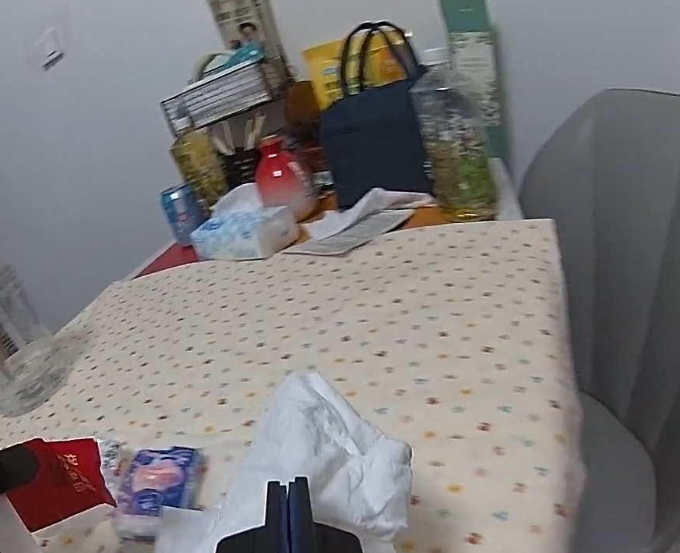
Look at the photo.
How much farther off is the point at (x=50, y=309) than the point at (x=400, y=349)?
about 1224 mm

